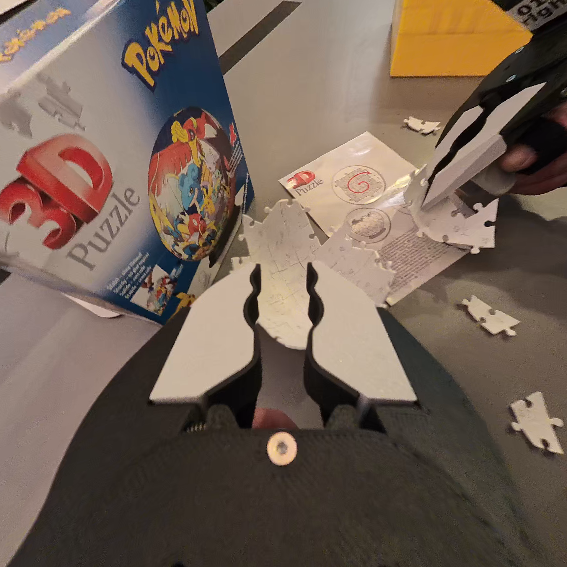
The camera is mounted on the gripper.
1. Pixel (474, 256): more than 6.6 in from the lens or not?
Yes
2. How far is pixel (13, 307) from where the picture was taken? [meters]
Estimated at 0.277 m.
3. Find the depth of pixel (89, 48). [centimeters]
Somewhere near 10.5 cm.
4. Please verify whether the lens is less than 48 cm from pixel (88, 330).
Yes
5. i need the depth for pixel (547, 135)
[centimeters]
It's about 17.2 cm away.
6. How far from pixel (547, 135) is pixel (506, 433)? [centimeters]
Straight line: 22.4 cm.
